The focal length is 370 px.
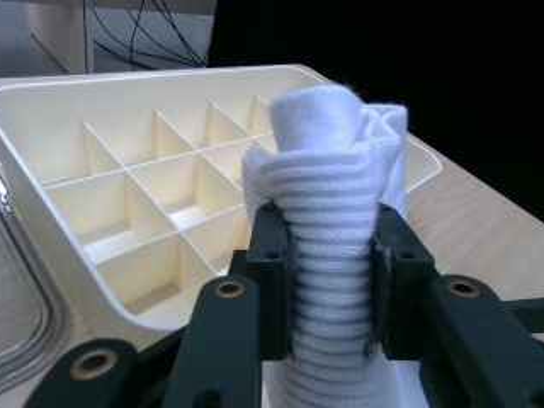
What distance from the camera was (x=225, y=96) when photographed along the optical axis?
34.7 cm

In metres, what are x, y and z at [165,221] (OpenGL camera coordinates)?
(-0.064, -0.011, -0.229)

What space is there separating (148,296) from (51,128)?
134mm

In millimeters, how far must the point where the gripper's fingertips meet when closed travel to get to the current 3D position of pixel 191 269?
132

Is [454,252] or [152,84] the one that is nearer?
[152,84]

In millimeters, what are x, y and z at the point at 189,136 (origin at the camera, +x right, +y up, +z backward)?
(-75, 62, -345)

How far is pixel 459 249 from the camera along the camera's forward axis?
368 millimetres

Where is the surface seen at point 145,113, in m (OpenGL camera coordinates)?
(-0.101, 0.073, -0.302)

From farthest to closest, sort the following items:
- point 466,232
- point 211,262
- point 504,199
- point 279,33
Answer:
1. point 279,33
2. point 504,199
3. point 466,232
4. point 211,262

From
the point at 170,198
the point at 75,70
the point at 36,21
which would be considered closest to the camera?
the point at 170,198

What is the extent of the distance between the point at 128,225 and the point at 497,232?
15.42 inches

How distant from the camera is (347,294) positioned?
0.09 m

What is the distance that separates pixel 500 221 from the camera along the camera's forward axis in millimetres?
433

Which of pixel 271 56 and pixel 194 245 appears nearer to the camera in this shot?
pixel 194 245

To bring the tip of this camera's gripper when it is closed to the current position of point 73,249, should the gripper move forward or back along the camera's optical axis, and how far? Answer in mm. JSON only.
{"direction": "forward", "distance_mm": 48}

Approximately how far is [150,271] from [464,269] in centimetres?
28.6

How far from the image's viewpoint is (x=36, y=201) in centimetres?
18.6

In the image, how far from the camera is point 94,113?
10.79 inches

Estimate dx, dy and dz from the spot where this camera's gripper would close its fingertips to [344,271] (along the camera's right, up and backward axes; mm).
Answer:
(0, -8, 27)

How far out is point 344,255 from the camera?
8.6cm

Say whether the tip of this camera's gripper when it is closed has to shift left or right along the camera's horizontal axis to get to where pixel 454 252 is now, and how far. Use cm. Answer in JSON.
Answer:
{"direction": "right", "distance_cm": 16.8}

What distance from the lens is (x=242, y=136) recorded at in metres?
0.32

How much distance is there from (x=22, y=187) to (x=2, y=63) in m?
2.02

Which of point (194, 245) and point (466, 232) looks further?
point (466, 232)

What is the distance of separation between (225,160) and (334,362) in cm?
23.8

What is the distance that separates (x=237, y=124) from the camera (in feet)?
1.06
